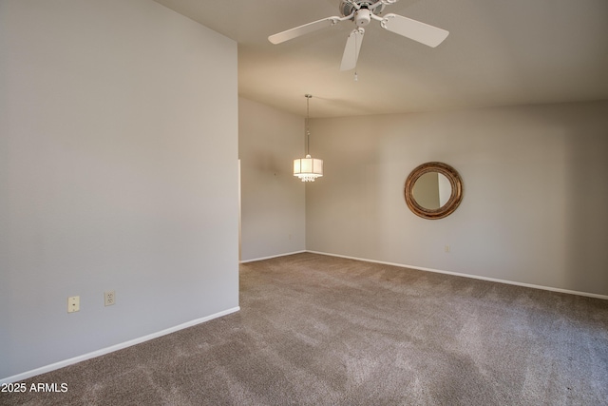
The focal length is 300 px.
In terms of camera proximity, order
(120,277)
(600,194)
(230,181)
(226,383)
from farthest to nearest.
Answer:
1. (600,194)
2. (230,181)
3. (120,277)
4. (226,383)

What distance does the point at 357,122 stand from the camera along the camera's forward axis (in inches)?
232

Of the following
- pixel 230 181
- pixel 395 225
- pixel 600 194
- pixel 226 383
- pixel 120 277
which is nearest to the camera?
pixel 226 383

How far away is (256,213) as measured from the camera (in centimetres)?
569

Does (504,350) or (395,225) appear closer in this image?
(504,350)

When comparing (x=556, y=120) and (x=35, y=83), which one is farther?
(x=556, y=120)

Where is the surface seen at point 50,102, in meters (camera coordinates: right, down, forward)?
(-1.75, -0.70, 2.08)

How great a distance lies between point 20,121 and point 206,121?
4.47 feet

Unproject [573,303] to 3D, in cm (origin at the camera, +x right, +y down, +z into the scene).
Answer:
(322, 120, 359)

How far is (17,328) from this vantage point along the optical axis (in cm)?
197

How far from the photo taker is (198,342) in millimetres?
2531

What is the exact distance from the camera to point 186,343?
98.9 inches

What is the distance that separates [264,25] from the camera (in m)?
2.74

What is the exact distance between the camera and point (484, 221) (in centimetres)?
461

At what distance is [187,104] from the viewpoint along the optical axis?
280 centimetres

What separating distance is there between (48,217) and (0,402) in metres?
1.12

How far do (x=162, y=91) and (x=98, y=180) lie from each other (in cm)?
93

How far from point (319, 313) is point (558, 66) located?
138 inches

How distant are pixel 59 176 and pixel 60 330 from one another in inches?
43.1

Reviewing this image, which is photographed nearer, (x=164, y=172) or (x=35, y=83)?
(x=35, y=83)

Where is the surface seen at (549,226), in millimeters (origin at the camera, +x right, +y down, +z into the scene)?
(3390, 328, 4145)

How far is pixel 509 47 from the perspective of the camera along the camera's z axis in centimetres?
273

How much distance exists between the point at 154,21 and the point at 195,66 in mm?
451
